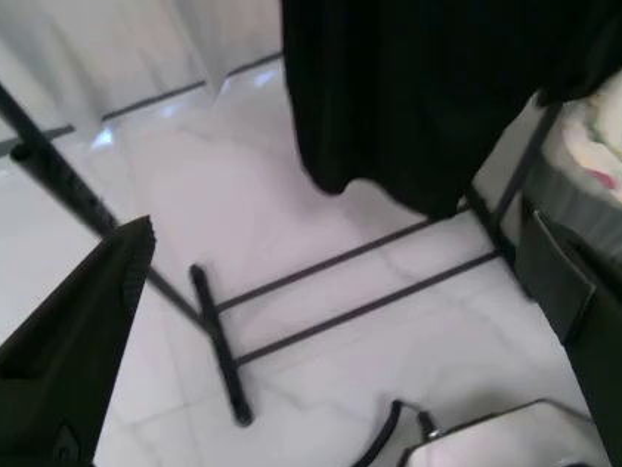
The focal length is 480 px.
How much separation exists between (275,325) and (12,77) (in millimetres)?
971

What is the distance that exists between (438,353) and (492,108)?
2.254ft

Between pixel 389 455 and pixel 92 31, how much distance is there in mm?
1297

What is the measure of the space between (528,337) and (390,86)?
0.753m

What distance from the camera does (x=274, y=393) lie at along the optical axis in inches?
42.28

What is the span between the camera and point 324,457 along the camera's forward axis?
1.003m

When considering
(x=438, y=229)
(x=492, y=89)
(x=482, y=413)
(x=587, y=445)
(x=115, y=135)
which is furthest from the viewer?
(x=115, y=135)

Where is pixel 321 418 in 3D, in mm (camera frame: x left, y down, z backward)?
(-24, 409, -1040)

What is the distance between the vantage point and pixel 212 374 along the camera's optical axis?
1.103 m

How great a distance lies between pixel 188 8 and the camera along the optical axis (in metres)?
1.268

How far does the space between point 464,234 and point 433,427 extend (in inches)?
19.05

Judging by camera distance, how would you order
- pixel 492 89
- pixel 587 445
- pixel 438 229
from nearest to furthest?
pixel 492 89, pixel 587 445, pixel 438 229

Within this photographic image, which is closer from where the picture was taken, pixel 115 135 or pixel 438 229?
pixel 438 229

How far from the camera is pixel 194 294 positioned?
1197 millimetres

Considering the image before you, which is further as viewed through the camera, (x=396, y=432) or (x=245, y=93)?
(x=245, y=93)

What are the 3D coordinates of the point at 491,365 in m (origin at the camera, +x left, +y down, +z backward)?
(-0.402, 0.296, -1.064)

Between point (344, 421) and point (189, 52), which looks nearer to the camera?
point (344, 421)

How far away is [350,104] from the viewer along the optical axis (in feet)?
2.221

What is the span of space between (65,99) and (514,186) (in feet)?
3.940

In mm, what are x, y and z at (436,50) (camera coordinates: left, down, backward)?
(-134, -195, -517)

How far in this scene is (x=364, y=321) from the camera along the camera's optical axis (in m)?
1.134

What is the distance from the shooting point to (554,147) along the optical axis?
2.857ft

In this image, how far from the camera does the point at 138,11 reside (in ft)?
4.177
